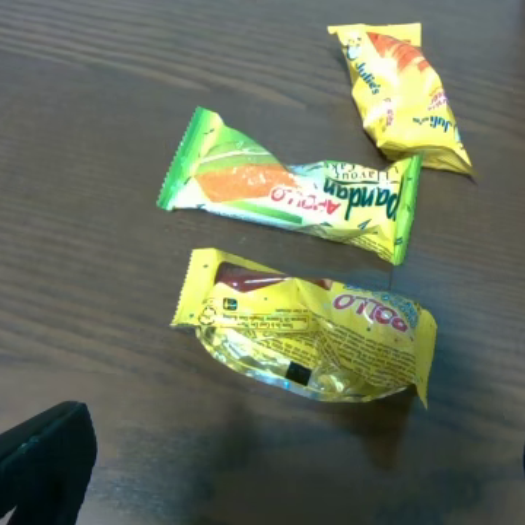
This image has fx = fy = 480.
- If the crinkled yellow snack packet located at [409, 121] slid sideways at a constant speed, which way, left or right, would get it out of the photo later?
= left
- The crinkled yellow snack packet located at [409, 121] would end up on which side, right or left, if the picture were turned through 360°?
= right
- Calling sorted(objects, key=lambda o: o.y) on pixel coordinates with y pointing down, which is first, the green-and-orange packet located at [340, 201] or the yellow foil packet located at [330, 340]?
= the green-and-orange packet
